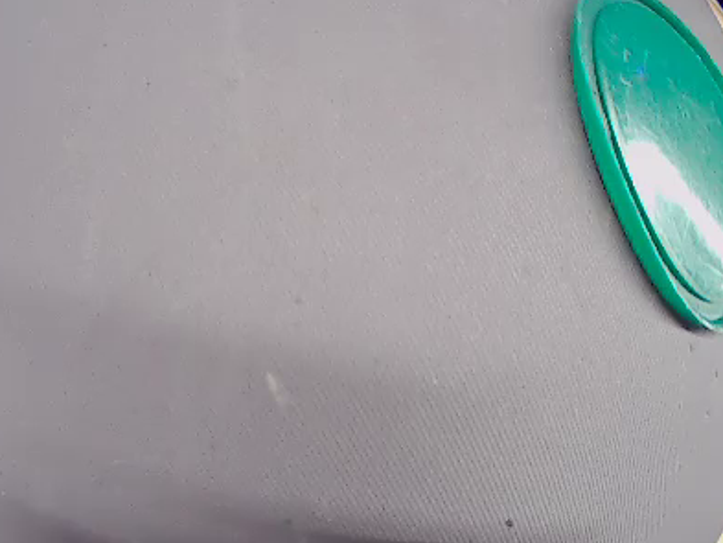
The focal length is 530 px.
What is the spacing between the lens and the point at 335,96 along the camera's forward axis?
0.08m

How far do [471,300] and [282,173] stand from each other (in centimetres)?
3.4

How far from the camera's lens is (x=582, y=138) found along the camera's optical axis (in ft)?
0.27

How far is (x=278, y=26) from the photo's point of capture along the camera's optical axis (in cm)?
7.7

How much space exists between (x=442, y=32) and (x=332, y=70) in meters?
0.02

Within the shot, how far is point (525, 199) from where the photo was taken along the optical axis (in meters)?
0.08

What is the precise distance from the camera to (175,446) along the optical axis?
74mm

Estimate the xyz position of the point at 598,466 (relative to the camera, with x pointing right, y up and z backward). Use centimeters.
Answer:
(4.7, -3.6, -8.0)

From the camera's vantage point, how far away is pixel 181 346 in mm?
74

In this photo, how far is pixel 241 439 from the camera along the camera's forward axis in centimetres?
7.5

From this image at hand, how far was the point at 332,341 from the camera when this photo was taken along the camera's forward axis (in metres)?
0.08

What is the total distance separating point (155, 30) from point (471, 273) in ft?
0.22

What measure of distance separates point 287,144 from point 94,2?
54 mm

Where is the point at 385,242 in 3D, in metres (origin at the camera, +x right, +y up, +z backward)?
(0.004, 0.004, -0.077)

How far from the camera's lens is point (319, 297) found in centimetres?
7.6

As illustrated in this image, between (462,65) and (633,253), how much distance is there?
4.6 centimetres

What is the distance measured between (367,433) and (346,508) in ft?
0.04

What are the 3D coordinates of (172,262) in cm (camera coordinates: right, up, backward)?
(-2.8, 0.2, -7.5)
